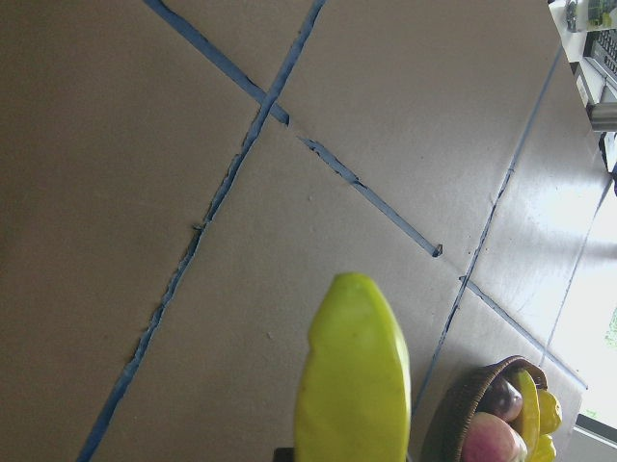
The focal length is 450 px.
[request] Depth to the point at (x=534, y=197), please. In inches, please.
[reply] Roughly 28.0 inches from the viewpoint.
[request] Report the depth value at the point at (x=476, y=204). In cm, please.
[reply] It's 59.2 centimeters away.
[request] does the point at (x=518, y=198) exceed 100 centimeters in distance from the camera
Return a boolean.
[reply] False
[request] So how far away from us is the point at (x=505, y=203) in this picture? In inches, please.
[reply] Its depth is about 25.4 inches.
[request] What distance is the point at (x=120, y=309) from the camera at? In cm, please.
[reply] Approximately 30.0 centimeters.
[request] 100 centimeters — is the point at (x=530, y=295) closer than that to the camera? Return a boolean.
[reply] True
